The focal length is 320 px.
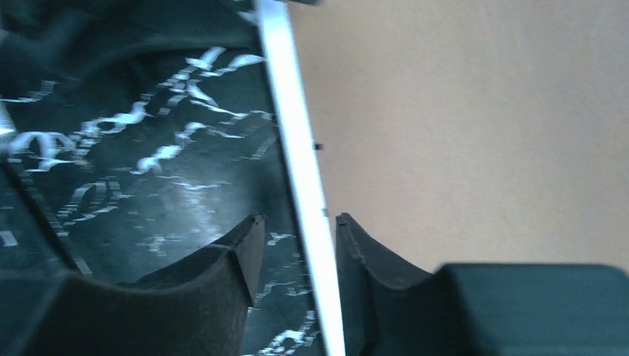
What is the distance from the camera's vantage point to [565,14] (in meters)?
0.253

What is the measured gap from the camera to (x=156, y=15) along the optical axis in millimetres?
200

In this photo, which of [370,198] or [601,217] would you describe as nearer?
[370,198]

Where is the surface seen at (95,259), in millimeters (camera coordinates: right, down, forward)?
(-157, 56, 227)

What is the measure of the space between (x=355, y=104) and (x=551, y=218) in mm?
206

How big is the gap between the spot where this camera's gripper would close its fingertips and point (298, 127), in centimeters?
8.8

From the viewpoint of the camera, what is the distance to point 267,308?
9.87 inches

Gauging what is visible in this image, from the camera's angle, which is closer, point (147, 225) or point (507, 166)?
point (147, 225)

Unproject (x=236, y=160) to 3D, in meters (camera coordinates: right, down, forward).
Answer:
(-0.057, -0.015, 0.236)

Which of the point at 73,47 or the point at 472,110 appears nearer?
the point at 73,47

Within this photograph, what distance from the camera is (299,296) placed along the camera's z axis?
0.254m

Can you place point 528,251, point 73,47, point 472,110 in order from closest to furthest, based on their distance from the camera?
point 73,47 → point 472,110 → point 528,251

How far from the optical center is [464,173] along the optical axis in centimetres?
24.8

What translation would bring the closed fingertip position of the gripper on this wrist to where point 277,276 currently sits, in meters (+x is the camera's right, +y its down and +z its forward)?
(-0.021, 0.056, 0.100)

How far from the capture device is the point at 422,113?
23.8cm

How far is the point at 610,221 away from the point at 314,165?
0.279 m

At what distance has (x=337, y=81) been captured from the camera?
0.224 m

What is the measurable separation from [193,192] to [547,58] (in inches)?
11.43

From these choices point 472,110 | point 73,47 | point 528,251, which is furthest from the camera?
point 528,251

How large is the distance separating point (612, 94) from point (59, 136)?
1.399 feet

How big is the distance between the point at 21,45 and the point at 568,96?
0.399m

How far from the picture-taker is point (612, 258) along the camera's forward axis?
0.298 meters

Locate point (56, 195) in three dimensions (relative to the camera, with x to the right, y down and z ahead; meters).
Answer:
(-0.178, 0.010, 0.219)

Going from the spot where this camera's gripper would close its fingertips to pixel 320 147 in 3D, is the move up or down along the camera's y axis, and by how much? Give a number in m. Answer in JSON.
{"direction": "up", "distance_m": 0.041}

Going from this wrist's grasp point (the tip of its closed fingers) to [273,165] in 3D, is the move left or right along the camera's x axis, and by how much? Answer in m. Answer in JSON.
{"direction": "left", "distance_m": 0.023}

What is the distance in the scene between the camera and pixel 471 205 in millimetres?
255

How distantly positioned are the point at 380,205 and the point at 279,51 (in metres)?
0.133
